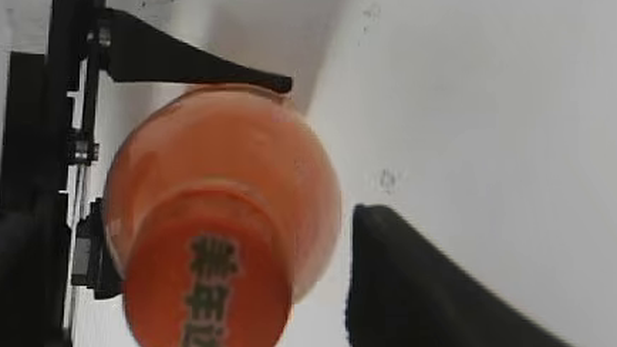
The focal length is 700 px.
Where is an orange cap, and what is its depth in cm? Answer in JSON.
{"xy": [208, 286], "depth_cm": 10.7}
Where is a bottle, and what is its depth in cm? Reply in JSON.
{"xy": [221, 212], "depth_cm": 11.0}
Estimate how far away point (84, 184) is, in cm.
24.3
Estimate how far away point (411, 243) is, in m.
0.103
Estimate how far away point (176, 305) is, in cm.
10.8
